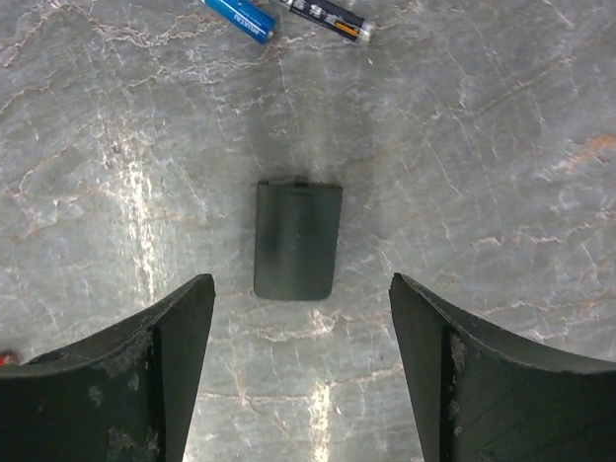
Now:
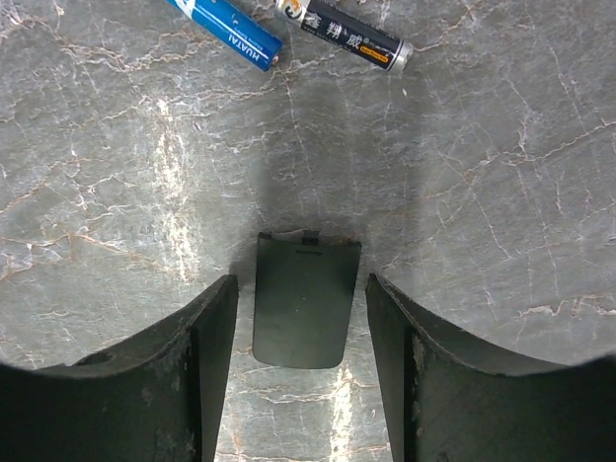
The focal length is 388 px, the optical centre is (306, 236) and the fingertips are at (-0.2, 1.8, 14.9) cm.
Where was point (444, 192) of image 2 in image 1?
[406, 142]
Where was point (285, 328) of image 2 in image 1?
[282, 265]
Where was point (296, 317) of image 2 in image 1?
[291, 254]
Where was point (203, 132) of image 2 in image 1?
[211, 97]
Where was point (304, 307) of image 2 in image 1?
[298, 244]
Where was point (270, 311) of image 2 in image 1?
[269, 250]
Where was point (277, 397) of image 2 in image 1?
[276, 335]
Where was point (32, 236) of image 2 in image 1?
[58, 193]
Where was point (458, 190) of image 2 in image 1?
[416, 140]
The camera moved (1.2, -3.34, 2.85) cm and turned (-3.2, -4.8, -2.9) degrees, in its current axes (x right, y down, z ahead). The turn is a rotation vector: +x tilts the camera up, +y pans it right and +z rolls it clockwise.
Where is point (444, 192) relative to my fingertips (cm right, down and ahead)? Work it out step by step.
Match in image 1: (406, 142)
Lens distortion: small
Corrected for the turn = (406, 142) rotated by (3.2, 4.8, 2.9) degrees = (449, 122)
Disparity in y = 122 - 192 = -70 px
Pixels from centre = 122 - 236 = -114 px
Depth = (focal length * move down - pixels from centre * move ahead) / disparity = (388 * (-3.34) - (-114) * 2.85) / (-70) = (-1295.92 - (-324.9)) / (-70) = -971.02 / (-70) = 13.9 cm
Right of the camera = (x - centre x) * depth / focal length = (444 - 306) * 13.9 / 388 = 4.9 cm
Down from the camera = (y - centre y) * depth / focal length = (192 - 236) * 13.9 / 388 = -1.6 cm
Offset = (right, down, depth) - fingertips = (4.9, -1.6, 13.9) - (-0.2, 1.8, 14.9) = (5.1, -3.4, -1.0) cm
If I closed now, would that point be between the fingertips? no
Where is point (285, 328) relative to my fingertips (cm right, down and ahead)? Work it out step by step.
Match in image 1: (282, 265)
Lens distortion: small
Corrected for the turn = (282, 265) rotated by (3.2, 4.8, 2.9) degrees = (314, 243)
Disparity in y = 243 - 328 = -85 px
Pixels from centre = 243 - 236 = 7 px
Depth = (focal length * move down - pixels from centre * move ahead) / disparity = (388 * (-3.34) - 7 * 2.85) / (-85) = (-1295.92 - 19.95) / (-85) = -1315.87 / (-85) = 15.5 cm
Right of the camera = (x - centre x) * depth / focal length = (285 - 306) * 15.5 / 388 = -0.8 cm
Down from the camera = (y - centre y) * depth / focal length = (328 - 236) * 15.5 / 388 = 3.7 cm
Offset = (right, down, depth) - fingertips = (-0.8, 3.7, 15.5) - (-0.2, 1.8, 14.9) = (-0.6, 1.9, 0.6) cm
If I closed now, would that point be between the fingertips? maybe
